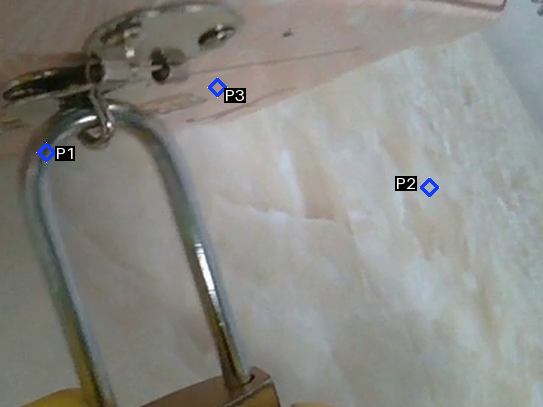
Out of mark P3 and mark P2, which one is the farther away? mark P2
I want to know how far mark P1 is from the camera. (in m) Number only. 0.075
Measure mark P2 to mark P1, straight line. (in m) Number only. 0.267
